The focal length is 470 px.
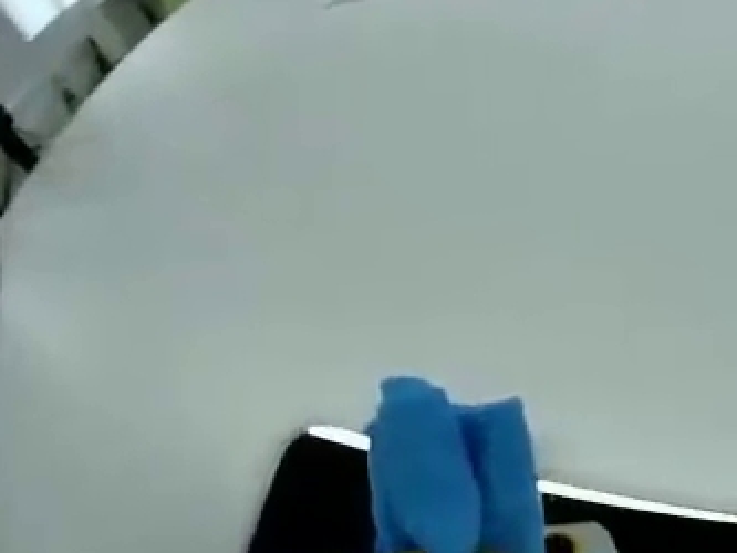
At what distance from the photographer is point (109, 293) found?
26.5cm

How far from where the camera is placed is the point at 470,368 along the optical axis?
6.01 inches

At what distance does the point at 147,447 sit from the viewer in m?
0.187

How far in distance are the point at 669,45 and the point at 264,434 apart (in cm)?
30.6

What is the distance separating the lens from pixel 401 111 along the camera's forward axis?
25.0 cm

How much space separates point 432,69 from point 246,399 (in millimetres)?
215

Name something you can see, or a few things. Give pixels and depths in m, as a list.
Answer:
- blue cleaning cloth (450, 481): 0.101 m
- tabletop (583, 180): 0.181 m

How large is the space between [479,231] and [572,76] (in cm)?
12.1

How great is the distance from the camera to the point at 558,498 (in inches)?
4.49

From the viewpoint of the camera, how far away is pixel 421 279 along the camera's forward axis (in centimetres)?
18.1

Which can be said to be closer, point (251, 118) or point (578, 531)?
point (578, 531)

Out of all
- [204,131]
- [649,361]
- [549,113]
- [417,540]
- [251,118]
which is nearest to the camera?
[417,540]

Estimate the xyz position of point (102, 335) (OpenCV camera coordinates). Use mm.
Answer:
(-159, 28, 245)

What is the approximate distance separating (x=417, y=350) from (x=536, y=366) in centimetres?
4.3

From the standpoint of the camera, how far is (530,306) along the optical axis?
15.7cm

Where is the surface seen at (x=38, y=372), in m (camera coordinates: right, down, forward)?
(-0.232, 0.055, 0.261)

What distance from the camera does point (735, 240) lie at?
14.0cm

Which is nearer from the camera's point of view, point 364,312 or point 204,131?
point 364,312
